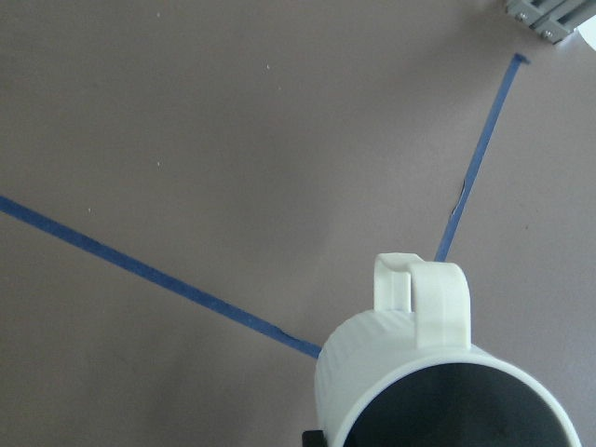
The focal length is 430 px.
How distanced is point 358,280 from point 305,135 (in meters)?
0.133

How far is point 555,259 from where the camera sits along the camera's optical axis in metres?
0.419

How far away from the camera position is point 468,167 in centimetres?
40.8

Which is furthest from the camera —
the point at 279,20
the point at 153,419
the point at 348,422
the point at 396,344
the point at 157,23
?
the point at 279,20

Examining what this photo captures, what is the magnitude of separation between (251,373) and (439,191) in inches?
9.05

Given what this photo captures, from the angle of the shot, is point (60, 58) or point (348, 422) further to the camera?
point (60, 58)

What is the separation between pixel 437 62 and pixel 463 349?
0.328m

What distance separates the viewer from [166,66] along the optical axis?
1.161 ft

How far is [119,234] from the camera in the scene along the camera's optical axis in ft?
1.090

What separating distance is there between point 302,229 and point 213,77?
147 mm

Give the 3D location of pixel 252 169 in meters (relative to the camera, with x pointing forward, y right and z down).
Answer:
(0.361, -0.038, -0.048)

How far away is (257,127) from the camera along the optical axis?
14.40 inches

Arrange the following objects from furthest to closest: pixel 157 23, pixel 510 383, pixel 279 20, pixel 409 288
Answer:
1. pixel 279 20
2. pixel 157 23
3. pixel 409 288
4. pixel 510 383

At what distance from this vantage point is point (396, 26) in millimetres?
405

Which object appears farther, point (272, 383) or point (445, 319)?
point (272, 383)

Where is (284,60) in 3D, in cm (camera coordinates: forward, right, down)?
(37.7, -1.2, -14.4)

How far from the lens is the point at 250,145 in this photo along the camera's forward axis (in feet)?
1.190

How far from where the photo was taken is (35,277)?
1.037 ft

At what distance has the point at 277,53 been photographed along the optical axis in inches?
14.82

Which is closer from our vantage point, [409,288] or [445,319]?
[445,319]

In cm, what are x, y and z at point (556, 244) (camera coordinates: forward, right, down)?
(42.1, 25.1, 1.8)

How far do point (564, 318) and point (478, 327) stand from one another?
9.5cm

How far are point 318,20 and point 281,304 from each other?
0.253 meters
